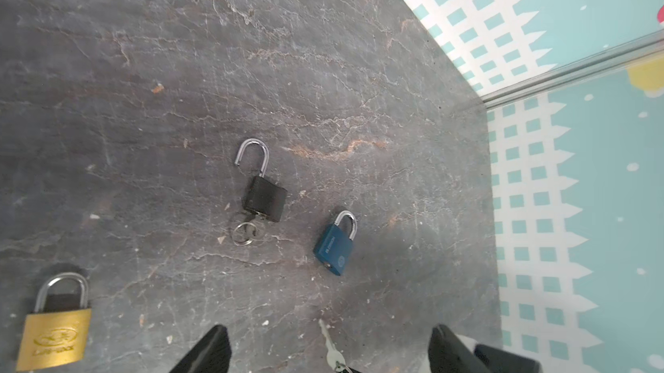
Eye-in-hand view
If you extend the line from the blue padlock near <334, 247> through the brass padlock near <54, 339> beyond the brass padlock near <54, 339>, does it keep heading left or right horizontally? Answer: left
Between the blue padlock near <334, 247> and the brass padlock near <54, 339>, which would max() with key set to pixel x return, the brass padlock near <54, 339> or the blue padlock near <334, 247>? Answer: the blue padlock
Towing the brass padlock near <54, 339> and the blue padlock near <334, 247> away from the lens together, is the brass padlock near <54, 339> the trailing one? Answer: yes
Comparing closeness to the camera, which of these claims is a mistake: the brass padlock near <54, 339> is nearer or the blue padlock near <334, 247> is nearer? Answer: the blue padlock is nearer
